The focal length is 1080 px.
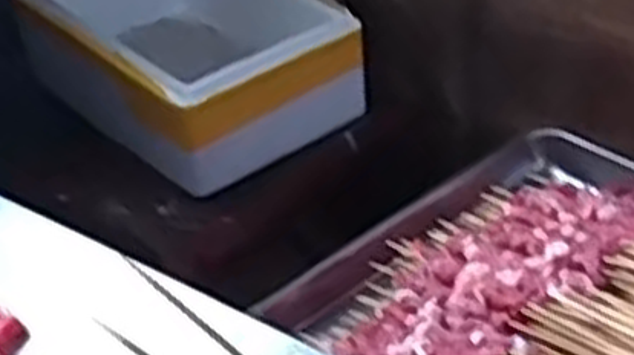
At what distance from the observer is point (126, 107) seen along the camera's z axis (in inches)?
44.24

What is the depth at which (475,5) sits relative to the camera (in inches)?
44.16

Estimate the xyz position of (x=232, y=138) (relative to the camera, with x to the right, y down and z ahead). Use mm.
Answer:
(-80, -37, 1045)

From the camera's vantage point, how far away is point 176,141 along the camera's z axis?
105.5 cm

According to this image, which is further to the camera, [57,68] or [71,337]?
[57,68]

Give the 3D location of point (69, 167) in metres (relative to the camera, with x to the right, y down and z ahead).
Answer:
(-0.253, -0.010, 1.144)

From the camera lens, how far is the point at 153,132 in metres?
1.09

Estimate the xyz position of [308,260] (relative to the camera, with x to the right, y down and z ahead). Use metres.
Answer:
(-0.009, 0.099, 1.288)

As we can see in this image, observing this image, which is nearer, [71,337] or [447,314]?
[71,337]

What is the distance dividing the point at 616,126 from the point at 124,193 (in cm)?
50.0

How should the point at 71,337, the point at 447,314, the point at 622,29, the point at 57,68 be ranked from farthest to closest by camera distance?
the point at 57,68 > the point at 622,29 > the point at 447,314 > the point at 71,337

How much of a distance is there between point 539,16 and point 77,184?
1.629 feet

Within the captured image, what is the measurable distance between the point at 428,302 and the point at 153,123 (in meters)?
0.39

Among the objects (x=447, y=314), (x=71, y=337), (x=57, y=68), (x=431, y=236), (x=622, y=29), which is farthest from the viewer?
(x=57, y=68)

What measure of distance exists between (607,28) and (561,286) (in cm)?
33.2

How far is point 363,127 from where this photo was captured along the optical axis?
1.13 meters

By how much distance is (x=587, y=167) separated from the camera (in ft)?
3.28

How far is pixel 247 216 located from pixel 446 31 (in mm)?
304

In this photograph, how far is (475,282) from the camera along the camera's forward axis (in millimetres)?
805

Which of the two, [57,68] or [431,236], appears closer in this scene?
[431,236]

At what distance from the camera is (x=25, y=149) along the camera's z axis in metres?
1.17

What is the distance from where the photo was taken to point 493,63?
1144 mm

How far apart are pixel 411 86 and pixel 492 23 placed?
0.468ft
